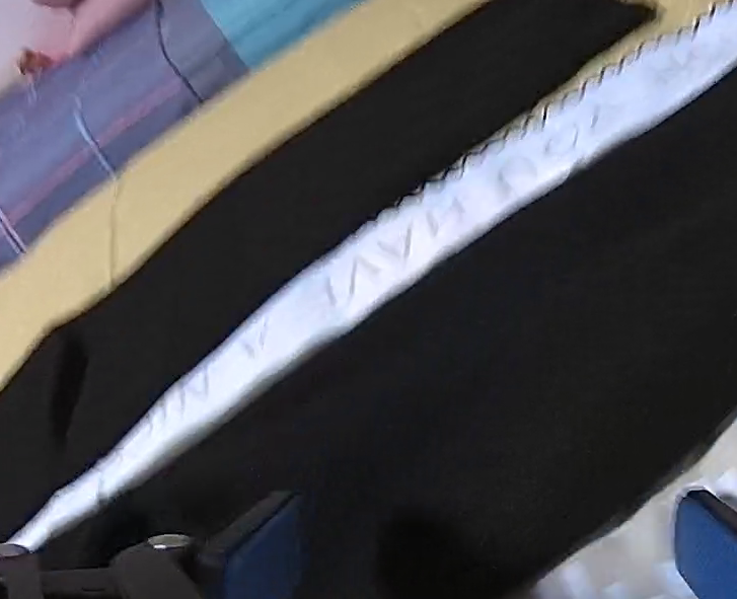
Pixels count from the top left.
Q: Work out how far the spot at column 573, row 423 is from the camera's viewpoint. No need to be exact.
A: 16 centimeters
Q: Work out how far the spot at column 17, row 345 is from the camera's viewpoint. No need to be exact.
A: 40 centimeters
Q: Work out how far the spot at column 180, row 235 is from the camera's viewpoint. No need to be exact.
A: 35 centimeters
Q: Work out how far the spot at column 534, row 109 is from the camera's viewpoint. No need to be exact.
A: 28 centimeters
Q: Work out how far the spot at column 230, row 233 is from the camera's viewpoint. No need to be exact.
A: 33 centimeters
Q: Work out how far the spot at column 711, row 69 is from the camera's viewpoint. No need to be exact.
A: 23 centimeters
